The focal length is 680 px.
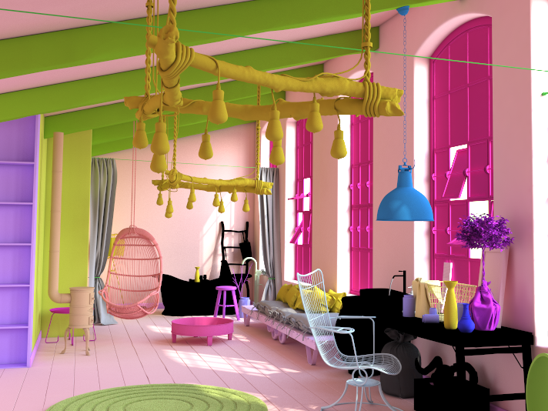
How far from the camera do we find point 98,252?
1156 centimetres

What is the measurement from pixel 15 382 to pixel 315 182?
5.23m

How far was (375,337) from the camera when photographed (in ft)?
24.3

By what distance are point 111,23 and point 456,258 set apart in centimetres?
402

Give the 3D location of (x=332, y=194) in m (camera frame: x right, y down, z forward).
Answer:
(0.84, -0.16, 9.85)

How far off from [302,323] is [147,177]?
6.19m

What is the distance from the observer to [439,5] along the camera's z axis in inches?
272

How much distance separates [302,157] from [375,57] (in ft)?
12.1

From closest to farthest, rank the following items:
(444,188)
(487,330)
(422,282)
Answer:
(487,330) → (422,282) → (444,188)

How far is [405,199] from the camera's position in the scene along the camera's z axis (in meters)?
6.02

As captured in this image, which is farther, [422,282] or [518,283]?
[422,282]

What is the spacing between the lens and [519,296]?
558 centimetres

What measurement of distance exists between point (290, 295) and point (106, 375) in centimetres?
337

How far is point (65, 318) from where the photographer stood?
10.1 m

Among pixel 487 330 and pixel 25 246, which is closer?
pixel 487 330

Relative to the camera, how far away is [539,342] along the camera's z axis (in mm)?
5404

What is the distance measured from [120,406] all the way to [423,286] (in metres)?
2.89

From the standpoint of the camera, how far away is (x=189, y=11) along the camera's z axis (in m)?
5.67

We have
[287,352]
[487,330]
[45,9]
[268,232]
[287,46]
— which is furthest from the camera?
[268,232]

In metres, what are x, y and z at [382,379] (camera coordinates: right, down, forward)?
(1.07, 1.70, 6.72)

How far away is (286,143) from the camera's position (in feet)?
40.0

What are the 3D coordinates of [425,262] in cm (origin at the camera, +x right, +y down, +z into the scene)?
(165, 62, 742)

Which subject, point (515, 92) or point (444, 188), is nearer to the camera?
point (515, 92)
